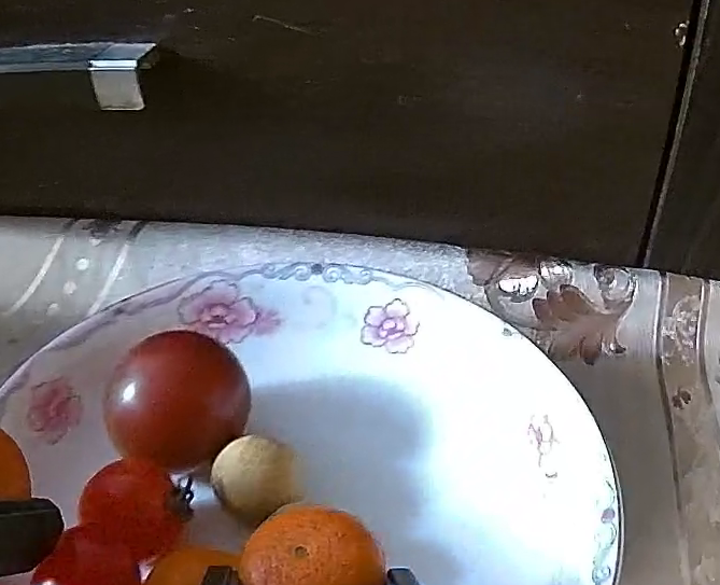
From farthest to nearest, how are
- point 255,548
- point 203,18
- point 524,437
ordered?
point 203,18
point 524,437
point 255,548

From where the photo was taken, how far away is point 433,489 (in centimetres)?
22.3

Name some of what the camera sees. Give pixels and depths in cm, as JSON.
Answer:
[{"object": "plate", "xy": [468, 411], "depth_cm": 23.4}]

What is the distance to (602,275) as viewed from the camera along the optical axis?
283mm

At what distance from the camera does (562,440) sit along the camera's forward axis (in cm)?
20.9

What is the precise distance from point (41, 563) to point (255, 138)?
17.0cm

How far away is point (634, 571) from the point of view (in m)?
0.207

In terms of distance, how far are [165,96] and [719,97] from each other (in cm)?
19.4

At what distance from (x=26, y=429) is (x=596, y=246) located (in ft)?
0.678

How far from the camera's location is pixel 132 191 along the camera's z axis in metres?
0.309

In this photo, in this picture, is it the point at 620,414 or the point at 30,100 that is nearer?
the point at 620,414

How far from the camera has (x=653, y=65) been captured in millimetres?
244

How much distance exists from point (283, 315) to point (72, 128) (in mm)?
118

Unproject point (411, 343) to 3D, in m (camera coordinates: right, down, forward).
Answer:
(0.016, 0.016, 0.251)

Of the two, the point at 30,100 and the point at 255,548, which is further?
the point at 30,100

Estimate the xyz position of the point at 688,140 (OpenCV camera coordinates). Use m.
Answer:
(0.112, -0.054, 0.254)

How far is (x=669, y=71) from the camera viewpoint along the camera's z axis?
0.798 ft

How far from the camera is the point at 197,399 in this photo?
21.1 cm
